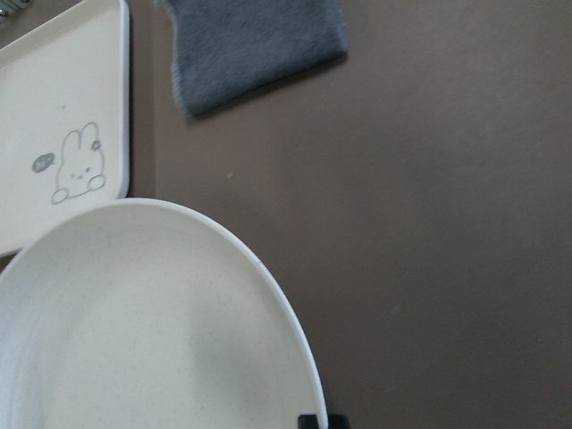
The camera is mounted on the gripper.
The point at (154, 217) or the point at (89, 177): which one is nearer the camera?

the point at (154, 217)

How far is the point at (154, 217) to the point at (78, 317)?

7.1 cm

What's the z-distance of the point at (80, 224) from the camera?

20.4 cm

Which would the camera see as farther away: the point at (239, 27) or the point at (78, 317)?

the point at (239, 27)

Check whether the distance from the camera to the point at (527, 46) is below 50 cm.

yes

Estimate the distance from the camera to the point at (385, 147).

22.9 cm

